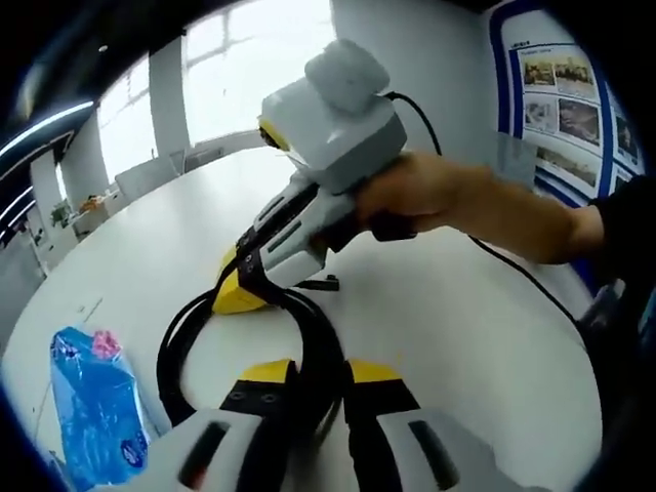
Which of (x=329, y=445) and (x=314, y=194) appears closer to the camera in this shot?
(x=329, y=445)

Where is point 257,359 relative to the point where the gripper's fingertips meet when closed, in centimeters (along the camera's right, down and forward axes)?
(-4.2, 1.6, 0.5)

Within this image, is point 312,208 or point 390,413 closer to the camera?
point 390,413

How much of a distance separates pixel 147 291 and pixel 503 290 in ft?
1.257

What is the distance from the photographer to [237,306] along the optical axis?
152mm

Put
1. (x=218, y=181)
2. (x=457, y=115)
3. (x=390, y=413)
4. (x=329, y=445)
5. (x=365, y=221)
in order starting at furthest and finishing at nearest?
1. (x=457, y=115)
2. (x=218, y=181)
3. (x=365, y=221)
4. (x=329, y=445)
5. (x=390, y=413)

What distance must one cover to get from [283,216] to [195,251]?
0.561 feet

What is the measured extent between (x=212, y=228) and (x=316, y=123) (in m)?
0.277

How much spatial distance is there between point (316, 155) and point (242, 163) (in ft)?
2.863

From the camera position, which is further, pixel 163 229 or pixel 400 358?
pixel 163 229

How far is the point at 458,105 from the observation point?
1.178 metres

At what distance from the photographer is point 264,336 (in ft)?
0.477

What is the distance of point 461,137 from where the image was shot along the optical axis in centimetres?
133.4

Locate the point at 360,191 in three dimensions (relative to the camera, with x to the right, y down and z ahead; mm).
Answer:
(18, -36, 109)

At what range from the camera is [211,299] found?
0.166 meters

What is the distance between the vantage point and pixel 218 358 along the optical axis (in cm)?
12.9

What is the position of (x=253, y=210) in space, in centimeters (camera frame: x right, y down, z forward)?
(-11.8, -8.1, 34.1)

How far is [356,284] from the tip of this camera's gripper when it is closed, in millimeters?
74

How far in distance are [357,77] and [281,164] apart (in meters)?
0.647

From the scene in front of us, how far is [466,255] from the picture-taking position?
210 millimetres

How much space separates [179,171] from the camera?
47.50 inches

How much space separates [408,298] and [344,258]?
77mm

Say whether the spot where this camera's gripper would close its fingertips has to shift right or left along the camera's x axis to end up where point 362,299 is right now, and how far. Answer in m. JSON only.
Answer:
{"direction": "right", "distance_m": 0.032}

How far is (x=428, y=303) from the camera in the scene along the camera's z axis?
16.1 centimetres

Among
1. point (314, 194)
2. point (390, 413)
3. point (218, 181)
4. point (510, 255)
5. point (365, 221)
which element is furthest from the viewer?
point (218, 181)

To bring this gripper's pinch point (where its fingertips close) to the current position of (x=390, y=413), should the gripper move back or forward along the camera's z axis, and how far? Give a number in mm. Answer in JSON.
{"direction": "back", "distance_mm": 65}

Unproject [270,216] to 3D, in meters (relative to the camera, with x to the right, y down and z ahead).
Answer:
(-0.040, -0.031, 0.153)
